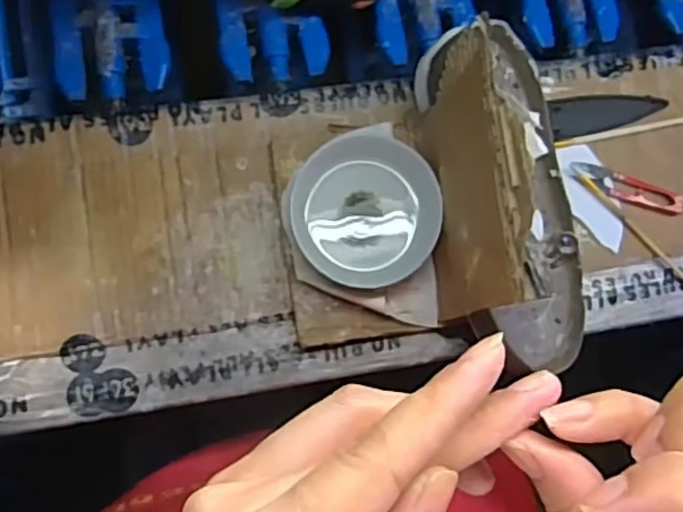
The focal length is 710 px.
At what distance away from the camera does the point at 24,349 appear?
0.547m

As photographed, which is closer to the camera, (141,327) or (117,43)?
(141,327)

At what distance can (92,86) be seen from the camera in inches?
24.44

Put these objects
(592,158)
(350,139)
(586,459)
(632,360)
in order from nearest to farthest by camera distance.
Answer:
1. (586,459)
2. (350,139)
3. (592,158)
4. (632,360)

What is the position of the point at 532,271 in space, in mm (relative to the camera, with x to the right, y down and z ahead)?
(145, 12, 527)

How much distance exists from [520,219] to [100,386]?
1.141 ft

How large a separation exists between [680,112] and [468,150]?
0.273m

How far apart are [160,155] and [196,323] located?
137 millimetres

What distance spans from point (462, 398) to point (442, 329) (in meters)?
0.406

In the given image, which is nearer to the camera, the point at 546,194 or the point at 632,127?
the point at 546,194

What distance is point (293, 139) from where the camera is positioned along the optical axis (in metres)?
0.577

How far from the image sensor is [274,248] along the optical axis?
571mm

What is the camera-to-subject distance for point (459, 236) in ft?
1.598

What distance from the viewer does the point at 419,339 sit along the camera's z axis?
572mm

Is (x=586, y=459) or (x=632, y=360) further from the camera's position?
(x=632, y=360)

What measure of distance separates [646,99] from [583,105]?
6.2 cm

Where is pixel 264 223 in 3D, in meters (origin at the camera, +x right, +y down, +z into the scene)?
(-0.060, -0.026, 0.572)

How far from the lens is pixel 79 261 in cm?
56.1

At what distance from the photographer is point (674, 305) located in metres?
0.597

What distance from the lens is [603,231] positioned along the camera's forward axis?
0.593 meters

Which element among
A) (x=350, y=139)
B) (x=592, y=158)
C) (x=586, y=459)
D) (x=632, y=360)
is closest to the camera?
(x=586, y=459)

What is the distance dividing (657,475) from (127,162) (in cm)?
49.9

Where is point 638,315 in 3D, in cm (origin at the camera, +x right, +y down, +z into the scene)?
(25.4, 5.1, 59.1)
